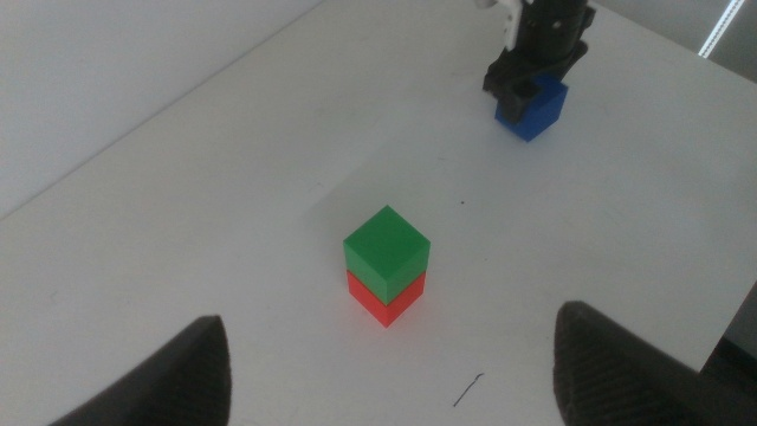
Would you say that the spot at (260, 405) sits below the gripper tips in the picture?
Yes
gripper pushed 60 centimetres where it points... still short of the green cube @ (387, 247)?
No
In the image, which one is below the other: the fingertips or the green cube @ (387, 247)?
The fingertips
